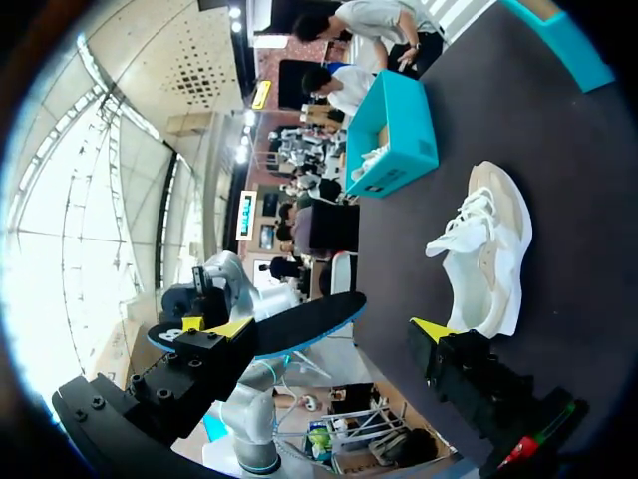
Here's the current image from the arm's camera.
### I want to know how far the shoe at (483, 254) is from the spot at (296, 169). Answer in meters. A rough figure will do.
6.0m

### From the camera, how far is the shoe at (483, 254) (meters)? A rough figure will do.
0.2m

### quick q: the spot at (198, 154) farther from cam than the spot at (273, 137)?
Yes

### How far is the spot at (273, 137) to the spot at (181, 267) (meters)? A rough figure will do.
4.7m

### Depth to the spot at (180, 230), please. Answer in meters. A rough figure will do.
5.2m

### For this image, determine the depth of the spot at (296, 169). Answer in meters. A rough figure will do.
5.6m

